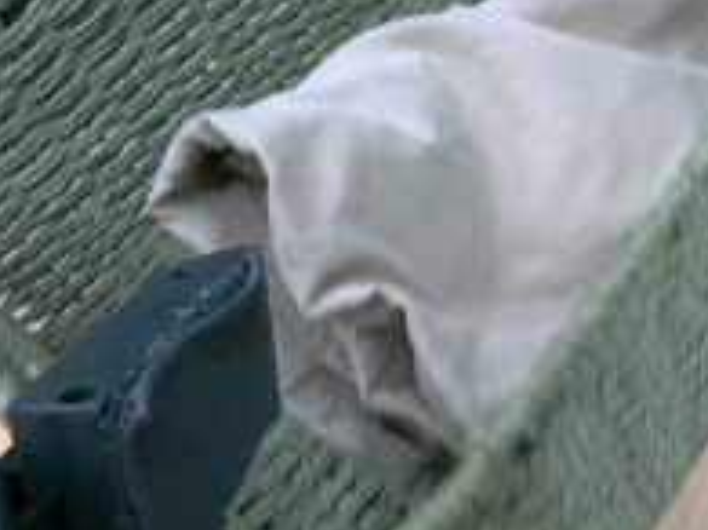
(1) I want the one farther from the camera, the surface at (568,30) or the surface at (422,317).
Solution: surface at (568,30)
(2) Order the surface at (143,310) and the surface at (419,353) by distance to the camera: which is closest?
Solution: surface at (143,310)
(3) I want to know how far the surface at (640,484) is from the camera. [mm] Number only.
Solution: 201
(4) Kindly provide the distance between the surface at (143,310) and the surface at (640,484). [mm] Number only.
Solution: 157
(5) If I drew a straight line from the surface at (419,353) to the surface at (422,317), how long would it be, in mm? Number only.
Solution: 11
